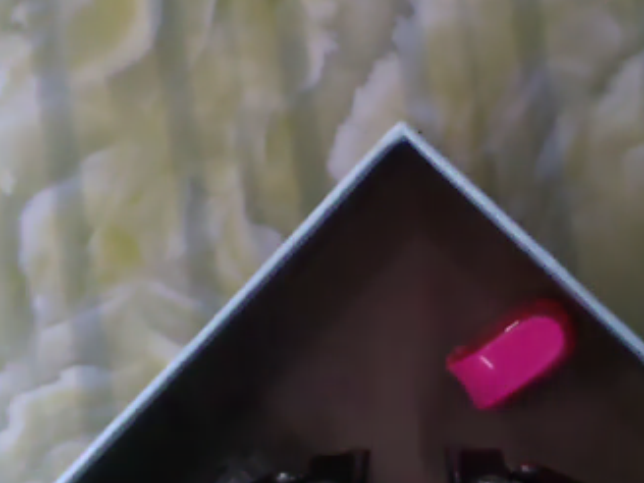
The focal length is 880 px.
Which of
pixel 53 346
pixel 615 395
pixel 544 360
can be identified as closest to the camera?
pixel 544 360

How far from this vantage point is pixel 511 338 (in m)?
0.251

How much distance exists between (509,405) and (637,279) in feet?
0.195

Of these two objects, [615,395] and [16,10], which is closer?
[615,395]

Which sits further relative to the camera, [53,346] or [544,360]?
[53,346]

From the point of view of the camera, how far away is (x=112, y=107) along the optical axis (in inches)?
11.91

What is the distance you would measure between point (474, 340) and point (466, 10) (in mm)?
109

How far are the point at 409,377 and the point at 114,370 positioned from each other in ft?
0.318

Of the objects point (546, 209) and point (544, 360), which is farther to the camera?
point (546, 209)

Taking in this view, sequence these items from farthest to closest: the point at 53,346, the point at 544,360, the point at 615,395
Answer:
the point at 53,346 > the point at 615,395 > the point at 544,360

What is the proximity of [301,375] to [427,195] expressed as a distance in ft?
0.237

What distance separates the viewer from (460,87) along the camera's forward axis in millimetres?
290

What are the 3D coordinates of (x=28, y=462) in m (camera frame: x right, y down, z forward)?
(-0.095, 0.072, 0.307)

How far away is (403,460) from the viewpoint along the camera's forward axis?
0.293 m

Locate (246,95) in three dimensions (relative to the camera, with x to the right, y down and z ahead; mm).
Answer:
(-25, -49, 298)

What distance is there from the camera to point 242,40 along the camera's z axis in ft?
0.977

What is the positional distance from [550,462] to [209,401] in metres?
0.114

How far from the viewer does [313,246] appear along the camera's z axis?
0.294 metres

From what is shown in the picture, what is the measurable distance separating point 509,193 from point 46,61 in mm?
159

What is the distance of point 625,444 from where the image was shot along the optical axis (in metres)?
0.285

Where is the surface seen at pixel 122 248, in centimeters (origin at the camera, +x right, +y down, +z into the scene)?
(-6.5, 0.2, 30.3)

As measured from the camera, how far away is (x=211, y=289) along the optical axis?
30.0cm

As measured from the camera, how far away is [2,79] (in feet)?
1.004
